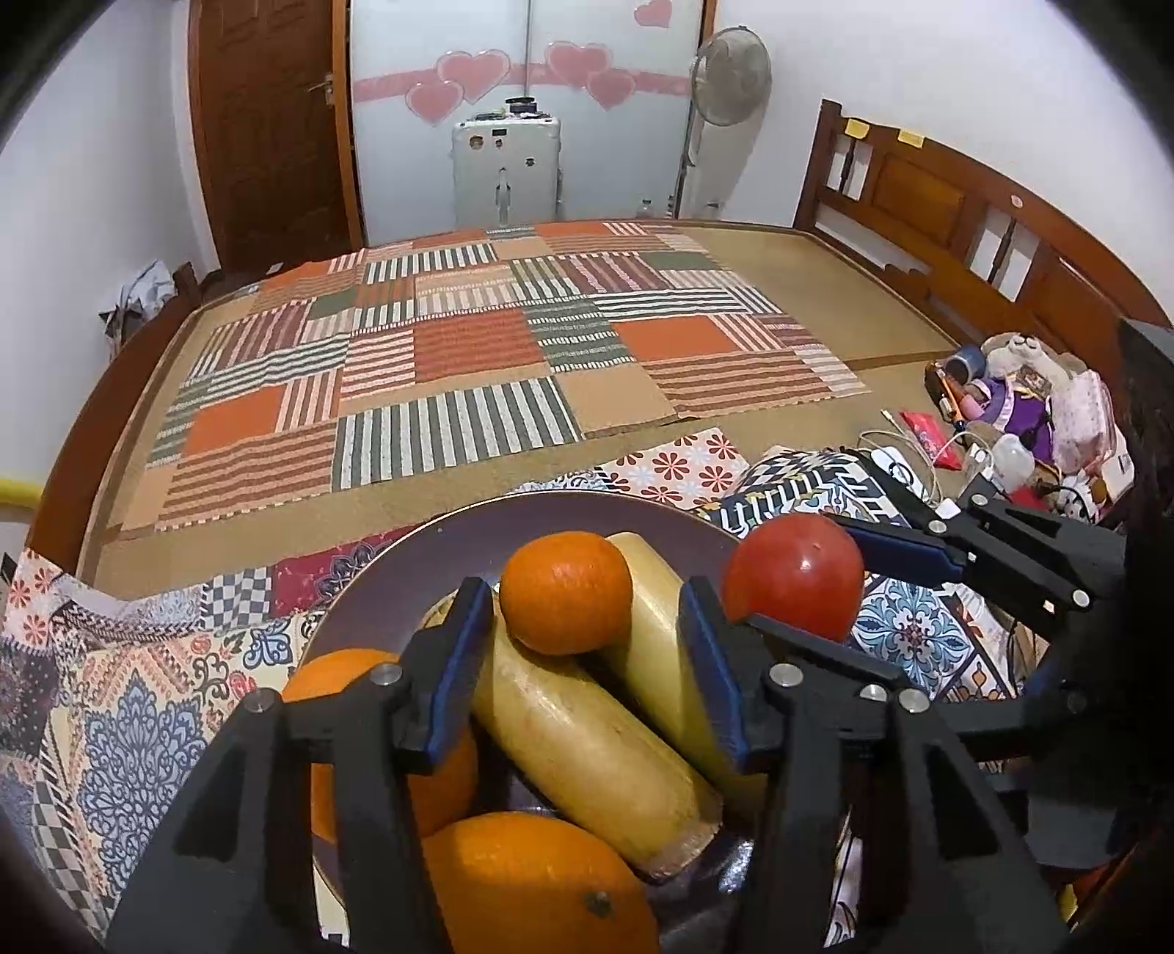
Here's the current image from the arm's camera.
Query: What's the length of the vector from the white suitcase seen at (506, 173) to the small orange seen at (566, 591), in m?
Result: 1.569 m
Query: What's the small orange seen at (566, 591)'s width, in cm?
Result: 3.5 cm
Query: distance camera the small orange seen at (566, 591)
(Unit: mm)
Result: 106 mm
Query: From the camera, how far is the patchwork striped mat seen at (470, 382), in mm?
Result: 569 mm
